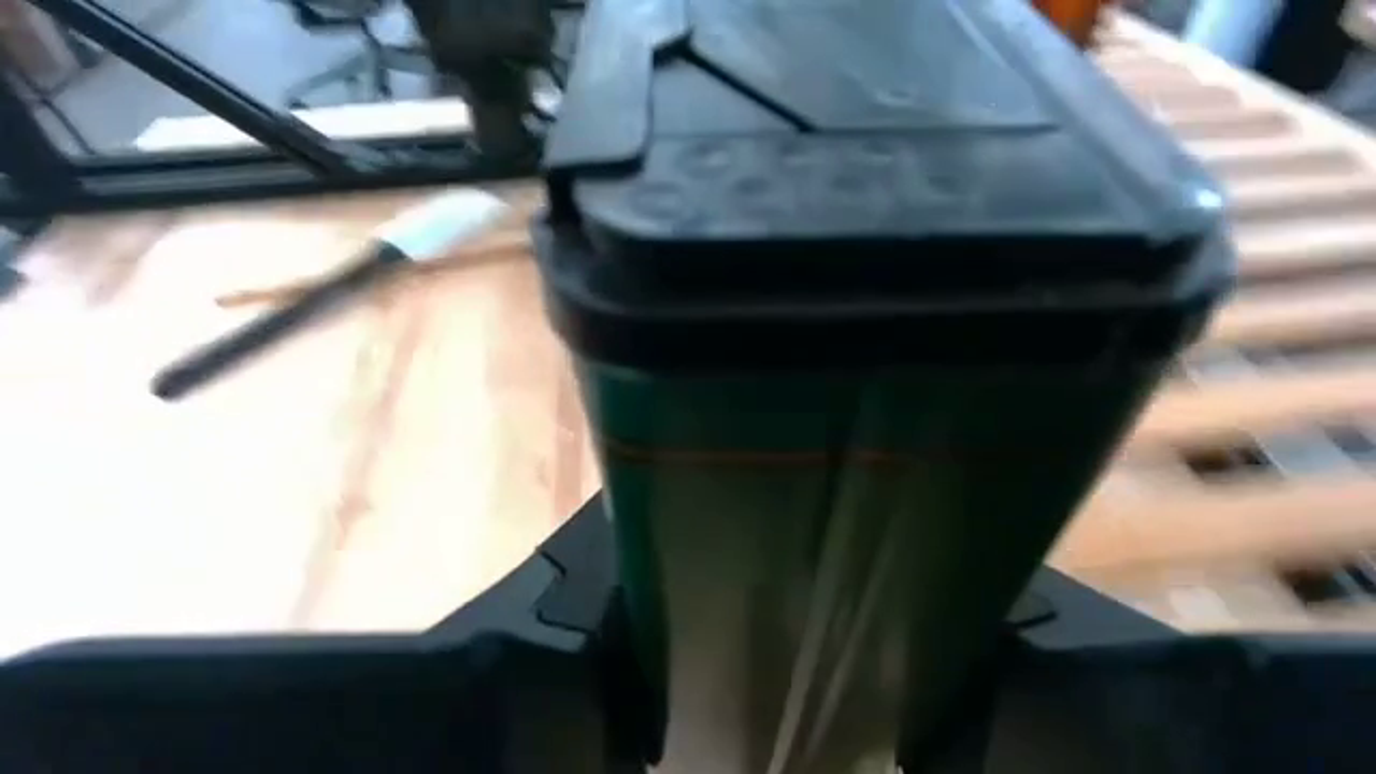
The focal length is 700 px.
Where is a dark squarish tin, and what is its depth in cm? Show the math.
Location: (863, 368)
Endpoints: (583, 387), (1153, 387)
Size in the image = 1153 - 583 = 570 px
True size ≈ 3.5 cm
Distance from the camera = focal length · true size / size in the image = 700 · 3.5 / 570 = 4.3 cm
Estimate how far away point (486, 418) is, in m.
0.381
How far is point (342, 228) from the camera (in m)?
0.531
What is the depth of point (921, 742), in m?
0.075
